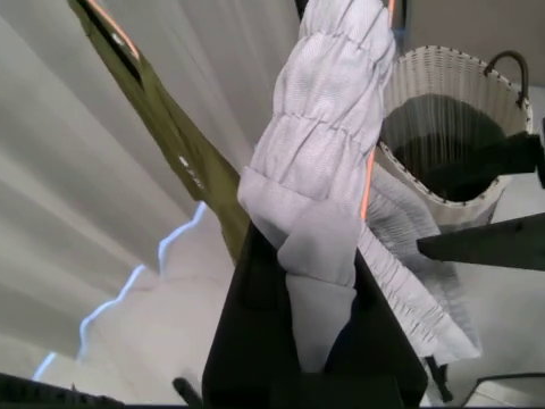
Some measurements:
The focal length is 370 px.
Operator: Work out whether point (36, 210) or point (220, 120) is the more distant one.
Robot: point (220, 120)
Operator: Is the gap between the camera and point (94, 269) smaller than 0.7 meters?
Robot: nope
Operator: What's the distance to point (83, 200) from the camera position?
Robot: about 1.15 meters
